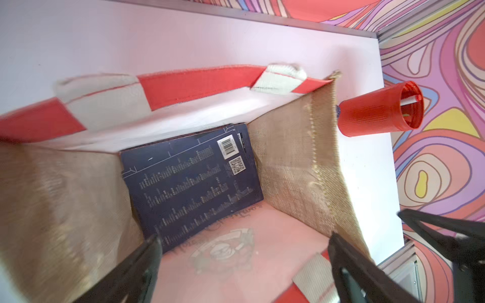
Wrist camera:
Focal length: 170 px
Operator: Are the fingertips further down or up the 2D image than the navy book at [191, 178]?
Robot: Down
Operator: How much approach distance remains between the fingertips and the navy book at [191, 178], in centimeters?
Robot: 17.2 cm
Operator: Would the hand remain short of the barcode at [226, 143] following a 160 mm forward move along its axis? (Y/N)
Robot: Y
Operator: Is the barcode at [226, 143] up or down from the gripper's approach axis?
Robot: Down
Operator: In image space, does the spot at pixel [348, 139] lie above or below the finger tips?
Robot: Above
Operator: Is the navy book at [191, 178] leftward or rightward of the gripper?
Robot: Left
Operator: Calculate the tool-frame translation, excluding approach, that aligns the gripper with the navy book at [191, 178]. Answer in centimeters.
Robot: Left: 8.8 cm, down: 8.2 cm
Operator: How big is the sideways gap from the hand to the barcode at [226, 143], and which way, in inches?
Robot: Left: 1.2 in
